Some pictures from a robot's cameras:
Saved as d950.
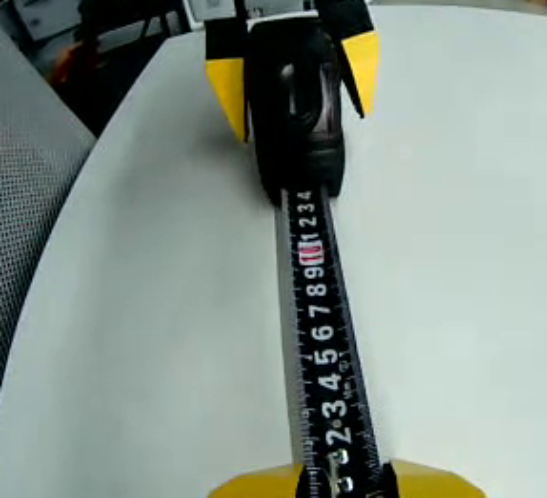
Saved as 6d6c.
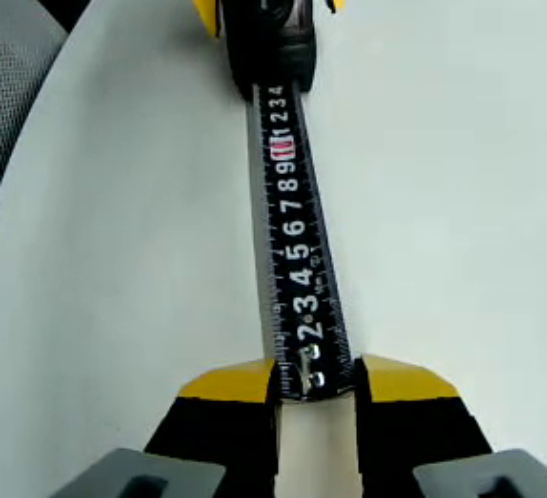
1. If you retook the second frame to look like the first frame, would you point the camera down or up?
Up
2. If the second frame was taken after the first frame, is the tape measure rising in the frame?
Yes
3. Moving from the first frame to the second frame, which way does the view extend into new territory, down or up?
Down
